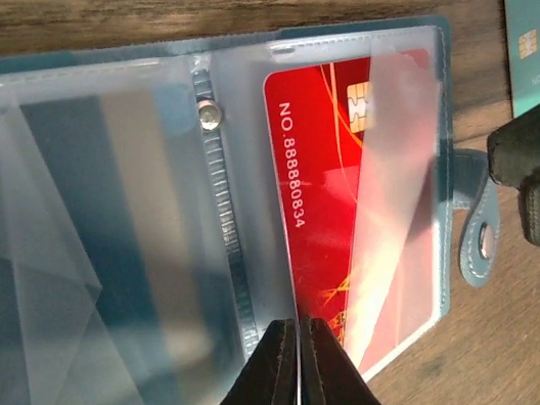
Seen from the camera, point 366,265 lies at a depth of 4.1 in.
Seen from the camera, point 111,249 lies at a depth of 2.9 in.
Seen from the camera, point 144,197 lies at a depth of 2.9 in.
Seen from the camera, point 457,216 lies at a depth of 5.5 in.
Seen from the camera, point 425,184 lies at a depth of 4.5 in.
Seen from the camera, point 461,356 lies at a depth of 6.6 in.
